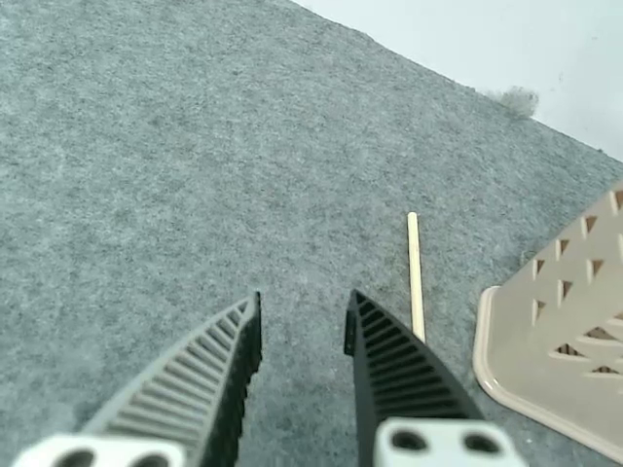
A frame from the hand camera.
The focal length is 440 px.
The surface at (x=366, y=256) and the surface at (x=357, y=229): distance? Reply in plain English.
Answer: Best guess: 2 centimetres.
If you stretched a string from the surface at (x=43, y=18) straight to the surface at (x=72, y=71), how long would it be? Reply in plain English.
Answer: Roughly 6 centimetres.
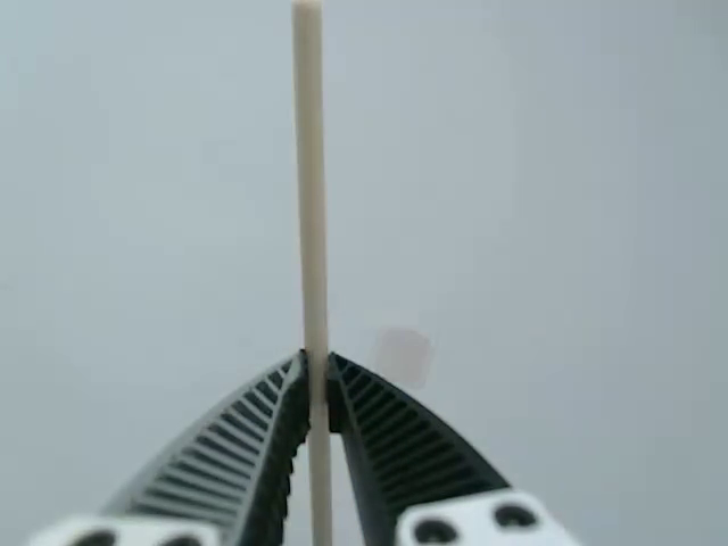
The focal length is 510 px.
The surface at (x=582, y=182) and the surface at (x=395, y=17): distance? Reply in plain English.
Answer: Best guess: 24 centimetres.
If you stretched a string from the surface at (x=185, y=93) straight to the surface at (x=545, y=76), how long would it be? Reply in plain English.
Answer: Roughly 33 centimetres.
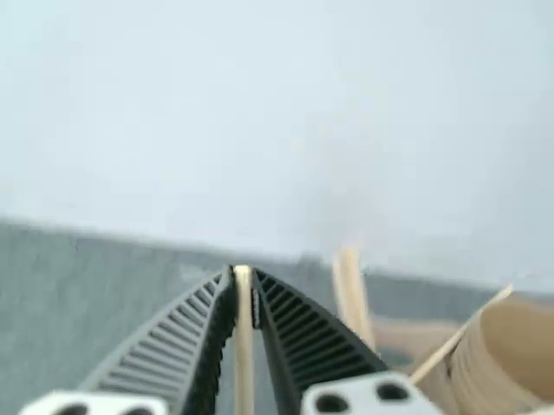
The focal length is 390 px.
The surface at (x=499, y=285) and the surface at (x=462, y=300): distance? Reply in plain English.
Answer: Best guess: 7 centimetres.
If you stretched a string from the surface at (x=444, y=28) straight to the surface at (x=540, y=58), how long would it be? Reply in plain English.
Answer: Roughly 9 centimetres.
